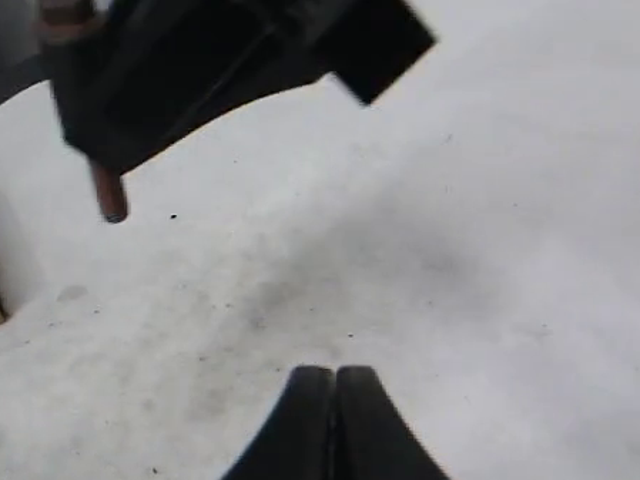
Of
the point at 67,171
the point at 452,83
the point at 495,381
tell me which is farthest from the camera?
the point at 452,83

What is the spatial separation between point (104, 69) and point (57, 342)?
0.234 meters

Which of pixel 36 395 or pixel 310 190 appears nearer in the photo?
pixel 36 395

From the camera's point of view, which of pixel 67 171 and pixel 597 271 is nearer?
pixel 597 271

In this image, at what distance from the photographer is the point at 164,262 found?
1.409 ft

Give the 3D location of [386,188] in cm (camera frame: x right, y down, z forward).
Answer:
(4.5, -3.5, 47.4)

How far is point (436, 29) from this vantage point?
2.135 ft

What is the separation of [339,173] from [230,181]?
0.251 ft

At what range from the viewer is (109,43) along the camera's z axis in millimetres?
192

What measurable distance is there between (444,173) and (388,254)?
9.1cm

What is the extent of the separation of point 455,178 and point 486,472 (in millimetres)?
219

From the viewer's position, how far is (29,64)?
2.106 ft

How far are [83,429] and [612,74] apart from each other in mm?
475

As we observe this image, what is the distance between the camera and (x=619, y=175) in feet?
1.537

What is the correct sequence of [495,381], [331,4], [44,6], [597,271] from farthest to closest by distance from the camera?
[597,271] → [495,381] → [44,6] → [331,4]

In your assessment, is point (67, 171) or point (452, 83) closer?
point (67, 171)

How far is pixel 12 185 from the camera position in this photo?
49.8 cm

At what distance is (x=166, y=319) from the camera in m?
0.393

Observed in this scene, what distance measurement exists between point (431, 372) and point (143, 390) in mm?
145

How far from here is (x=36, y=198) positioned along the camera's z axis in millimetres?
485

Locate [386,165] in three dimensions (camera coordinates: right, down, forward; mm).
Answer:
(47, -52, 493)

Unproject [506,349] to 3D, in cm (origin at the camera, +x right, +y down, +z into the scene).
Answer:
(9.7, 5.7, 36.5)

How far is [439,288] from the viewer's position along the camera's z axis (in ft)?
1.315
